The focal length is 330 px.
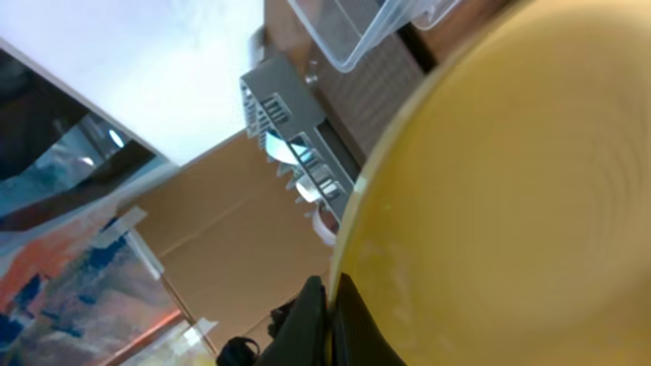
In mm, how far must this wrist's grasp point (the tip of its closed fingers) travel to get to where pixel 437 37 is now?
287

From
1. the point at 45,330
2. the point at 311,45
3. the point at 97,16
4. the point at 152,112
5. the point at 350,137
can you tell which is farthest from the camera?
the point at 45,330

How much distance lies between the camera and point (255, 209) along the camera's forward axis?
1.203m

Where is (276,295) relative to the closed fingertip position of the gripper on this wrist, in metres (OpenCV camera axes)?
(-0.165, 0.371, 1.082)

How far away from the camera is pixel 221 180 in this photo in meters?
1.197

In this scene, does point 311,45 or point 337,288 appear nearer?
point 337,288

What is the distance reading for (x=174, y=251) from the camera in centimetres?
114.0

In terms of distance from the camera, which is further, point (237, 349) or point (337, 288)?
point (237, 349)

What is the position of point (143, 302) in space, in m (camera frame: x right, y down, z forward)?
(-0.603, 0.408, 1.106)

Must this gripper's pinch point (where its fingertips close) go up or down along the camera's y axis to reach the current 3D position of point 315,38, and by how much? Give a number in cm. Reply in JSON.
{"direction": "up", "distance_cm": 15.4}

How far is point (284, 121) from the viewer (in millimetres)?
652

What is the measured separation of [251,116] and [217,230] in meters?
0.480

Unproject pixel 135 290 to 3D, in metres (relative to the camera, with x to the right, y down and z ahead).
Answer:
(-0.631, 0.367, 1.107)

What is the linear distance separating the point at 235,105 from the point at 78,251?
745 mm

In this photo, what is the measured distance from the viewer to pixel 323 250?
1226mm

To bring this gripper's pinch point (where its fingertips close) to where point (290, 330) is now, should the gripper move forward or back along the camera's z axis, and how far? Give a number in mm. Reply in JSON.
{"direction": "back", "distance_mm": 29}

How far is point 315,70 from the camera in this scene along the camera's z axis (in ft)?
1.866

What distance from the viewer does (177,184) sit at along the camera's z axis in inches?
46.13

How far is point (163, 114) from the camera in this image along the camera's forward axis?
0.737 meters

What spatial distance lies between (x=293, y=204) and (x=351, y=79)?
2.605 feet

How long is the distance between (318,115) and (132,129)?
0.410 metres

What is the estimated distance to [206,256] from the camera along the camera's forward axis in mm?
1154

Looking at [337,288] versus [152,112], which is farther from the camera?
[152,112]

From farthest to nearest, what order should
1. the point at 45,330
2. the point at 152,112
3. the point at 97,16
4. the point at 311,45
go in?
the point at 45,330 > the point at 152,112 > the point at 311,45 > the point at 97,16

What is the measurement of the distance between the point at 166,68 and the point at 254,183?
66.2cm

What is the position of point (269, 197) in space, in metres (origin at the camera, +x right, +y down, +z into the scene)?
(-0.196, 0.059, 1.216)

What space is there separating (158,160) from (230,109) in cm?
35.6
